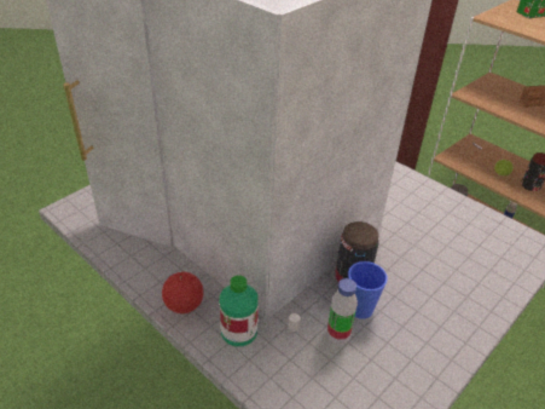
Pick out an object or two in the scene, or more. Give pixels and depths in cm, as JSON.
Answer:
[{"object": "cup", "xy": [367, 280], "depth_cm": 105.2}, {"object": "bottle", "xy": [342, 312], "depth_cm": 94.2}, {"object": "jar", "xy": [355, 247], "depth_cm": 102.6}]

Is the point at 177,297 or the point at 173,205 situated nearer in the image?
the point at 177,297

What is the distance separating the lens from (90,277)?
223.6 centimetres

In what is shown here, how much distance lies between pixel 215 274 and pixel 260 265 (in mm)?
175

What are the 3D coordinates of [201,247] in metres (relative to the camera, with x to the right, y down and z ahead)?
(-0.146, 0.088, 1.088)

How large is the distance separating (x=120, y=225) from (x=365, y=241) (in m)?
0.546

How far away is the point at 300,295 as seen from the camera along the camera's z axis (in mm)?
1086

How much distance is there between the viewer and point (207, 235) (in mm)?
1045

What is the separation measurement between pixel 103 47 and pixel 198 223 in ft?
1.201

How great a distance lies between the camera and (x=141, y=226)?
3.826 feet

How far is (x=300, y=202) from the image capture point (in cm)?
91.2

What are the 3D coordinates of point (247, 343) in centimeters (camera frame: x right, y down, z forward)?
(-4.7, 25.6, 98.7)

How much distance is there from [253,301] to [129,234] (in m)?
0.403

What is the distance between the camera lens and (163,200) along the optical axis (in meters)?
1.086

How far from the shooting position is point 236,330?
957 mm

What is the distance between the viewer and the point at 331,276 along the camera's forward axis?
1129 millimetres
